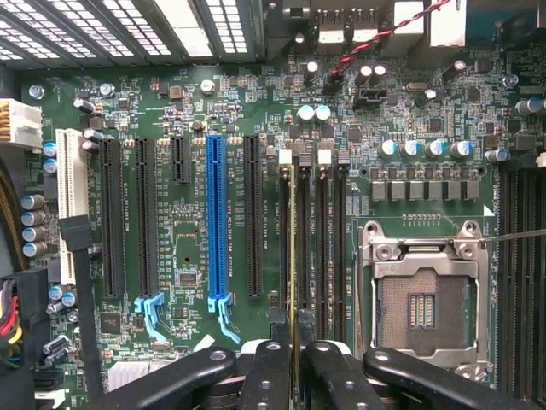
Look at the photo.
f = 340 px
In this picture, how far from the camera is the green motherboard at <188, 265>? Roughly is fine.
Roughly 0.20 m from the viewpoint.

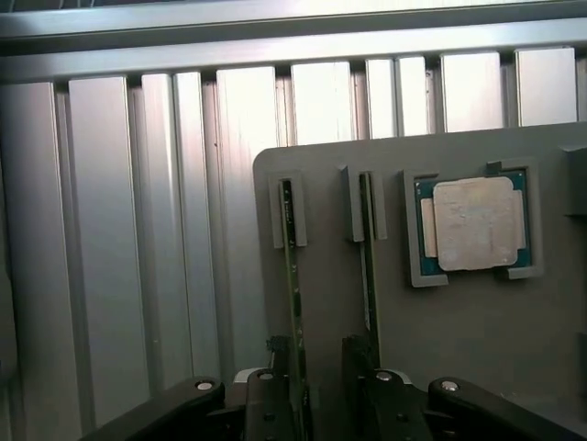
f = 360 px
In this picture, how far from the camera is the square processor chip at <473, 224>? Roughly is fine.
Roughly 0.17 m from the viewpoint.

